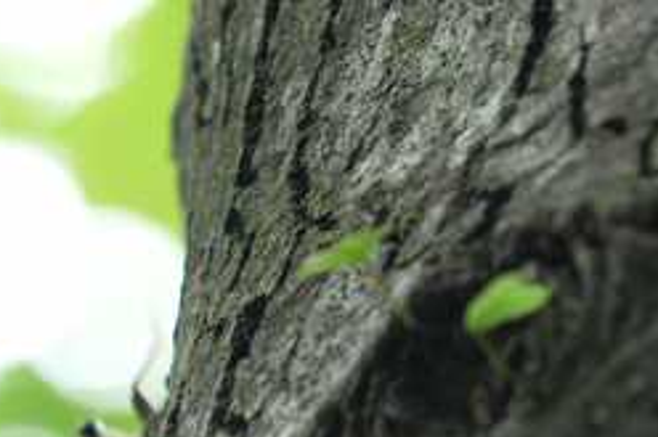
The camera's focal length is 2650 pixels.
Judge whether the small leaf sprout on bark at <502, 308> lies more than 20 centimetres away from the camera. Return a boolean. true
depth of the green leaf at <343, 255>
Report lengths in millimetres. about 419 millimetres
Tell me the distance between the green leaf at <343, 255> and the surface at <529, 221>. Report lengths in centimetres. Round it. about 3 centimetres
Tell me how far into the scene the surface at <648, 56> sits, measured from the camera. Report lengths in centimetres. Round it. about 42 centimetres
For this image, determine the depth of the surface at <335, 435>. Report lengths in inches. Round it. about 16 inches
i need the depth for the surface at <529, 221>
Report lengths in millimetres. about 404 millimetres
